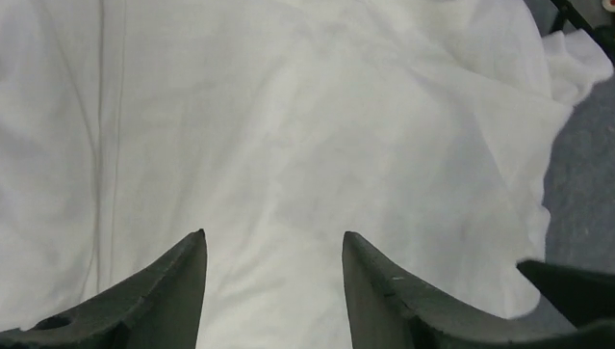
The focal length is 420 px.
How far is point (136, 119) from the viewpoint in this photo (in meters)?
0.226

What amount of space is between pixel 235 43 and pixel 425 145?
0.651 ft

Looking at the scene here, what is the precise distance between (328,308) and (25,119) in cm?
24.4

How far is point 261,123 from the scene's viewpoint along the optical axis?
0.900 ft

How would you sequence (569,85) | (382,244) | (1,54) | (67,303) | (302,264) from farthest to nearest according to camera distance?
(569,85)
(382,244)
(302,264)
(67,303)
(1,54)

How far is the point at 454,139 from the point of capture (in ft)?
1.316

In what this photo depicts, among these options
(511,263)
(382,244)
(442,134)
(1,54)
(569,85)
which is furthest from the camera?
(511,263)

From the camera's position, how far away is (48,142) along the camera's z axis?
200 mm

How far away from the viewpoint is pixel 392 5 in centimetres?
33.5

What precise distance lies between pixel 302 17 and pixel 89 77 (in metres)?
0.144

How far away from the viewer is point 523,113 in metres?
0.433

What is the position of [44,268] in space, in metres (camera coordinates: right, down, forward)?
(-0.136, 0.049, 0.204)

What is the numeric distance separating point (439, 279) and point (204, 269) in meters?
0.323

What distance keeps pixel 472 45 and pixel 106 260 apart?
0.332 meters

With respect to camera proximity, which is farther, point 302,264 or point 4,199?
point 302,264

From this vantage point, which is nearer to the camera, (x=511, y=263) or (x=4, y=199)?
(x=4, y=199)

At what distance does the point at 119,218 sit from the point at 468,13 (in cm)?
29.6

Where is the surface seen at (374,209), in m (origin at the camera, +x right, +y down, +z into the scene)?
(0.055, 0.029, 0.348)

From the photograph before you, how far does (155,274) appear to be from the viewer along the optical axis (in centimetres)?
10.0

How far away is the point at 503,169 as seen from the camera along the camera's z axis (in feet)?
1.494

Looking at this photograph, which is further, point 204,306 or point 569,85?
point 569,85

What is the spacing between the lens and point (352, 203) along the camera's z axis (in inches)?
13.06

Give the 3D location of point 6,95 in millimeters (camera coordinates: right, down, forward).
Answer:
(-143, -37, 188)
